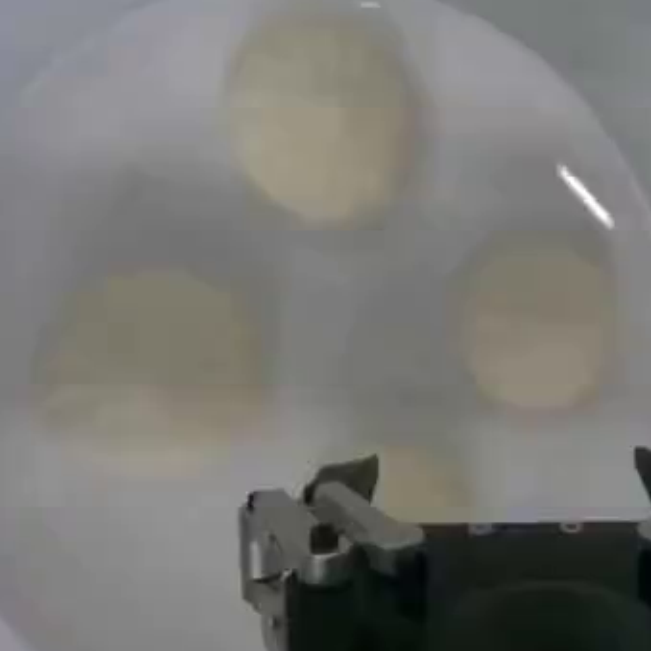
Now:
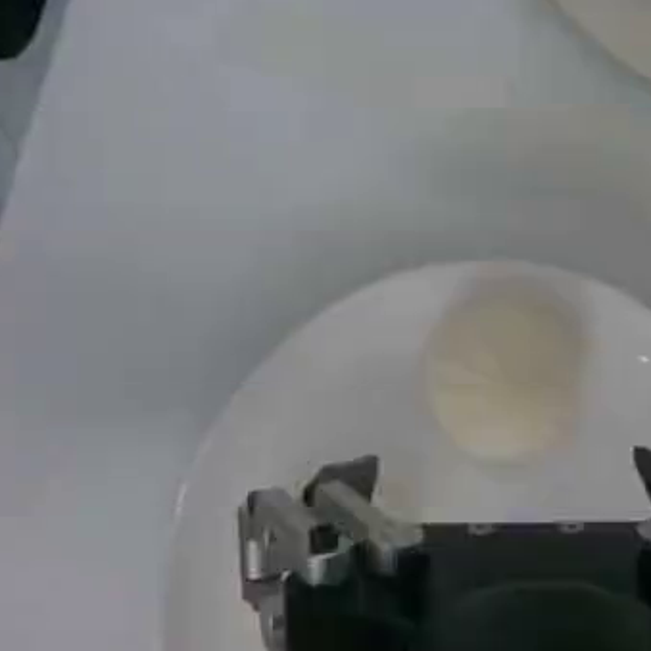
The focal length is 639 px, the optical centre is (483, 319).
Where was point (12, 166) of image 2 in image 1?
out of view
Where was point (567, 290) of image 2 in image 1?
[381, 2]
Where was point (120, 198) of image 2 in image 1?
out of view
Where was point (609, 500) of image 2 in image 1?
[485, 247]
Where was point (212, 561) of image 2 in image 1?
[0, 380]
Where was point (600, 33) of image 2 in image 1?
out of view
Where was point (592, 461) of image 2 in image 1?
[456, 206]
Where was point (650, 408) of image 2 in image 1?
[508, 134]
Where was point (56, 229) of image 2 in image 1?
out of view
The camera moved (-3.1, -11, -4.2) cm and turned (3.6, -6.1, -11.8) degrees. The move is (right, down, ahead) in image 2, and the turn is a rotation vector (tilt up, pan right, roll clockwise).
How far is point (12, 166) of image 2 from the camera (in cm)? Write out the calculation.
In image 1: out of view, so can't triangulate
Estimated depth ≈ 79.2 cm
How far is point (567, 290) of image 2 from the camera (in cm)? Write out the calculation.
In image 1: (381, 2)
Lens distortion: small
Without the rotation = (381, 2) rotated by (-3.6, 6.1, 11.8) degrees = (512, 45)
Disparity in y = 45 - 290 = -245 px
Pixels from centre = 45 - 319 = -274 px
Depth = (focal length * move down - pixels from centre * move ahead) / disparity = (639 * (-11) - (-274) * (-4.2)) / (-245) = (-7029 - 1150.8) / (-245) = -8179.8 / (-245) = 33.4 cm
